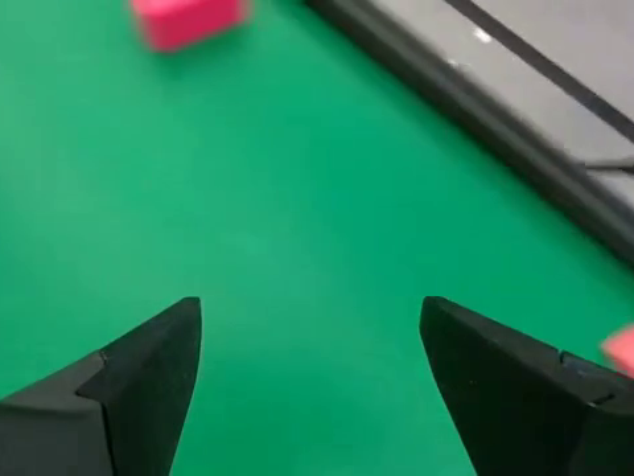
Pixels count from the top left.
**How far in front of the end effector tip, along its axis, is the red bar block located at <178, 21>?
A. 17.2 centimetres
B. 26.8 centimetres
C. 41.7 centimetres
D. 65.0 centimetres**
A.

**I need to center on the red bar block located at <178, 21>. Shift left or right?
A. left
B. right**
A.

